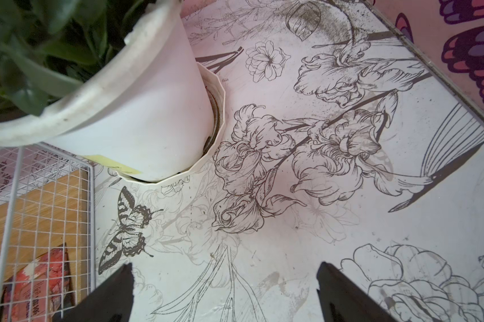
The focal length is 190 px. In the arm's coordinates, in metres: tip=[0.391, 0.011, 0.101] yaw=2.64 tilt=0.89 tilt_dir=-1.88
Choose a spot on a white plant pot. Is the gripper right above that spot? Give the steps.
White plant pot: at (139, 118)
Where the gripper would land: (249, 267)
Gap right in the picture: about -0.057 m
Gap up in the picture: about 0.086 m
Picture right, in the arm's axes = (cos(yaw), sin(yaw)) = (cos(2.64), sin(2.64)) = (-0.877, 0.481)
Picture up, in the arm's axes = (-sin(yaw), cos(yaw)) = (-0.481, -0.877)
Move = gap right * picture right + gap up * picture up = -0.057 * (-0.877, 0.481) + 0.086 * (-0.481, -0.877) = (0.009, -0.103) m
New position = tip + move = (0.391, 0.011) + (0.009, -0.103) = (0.400, -0.092) m
Distance to move = sqrt(0.009^2 + (-0.103)^2) = 0.103 m
Lined up (within 0.02 m)? 0.103 >= 0.02, so no
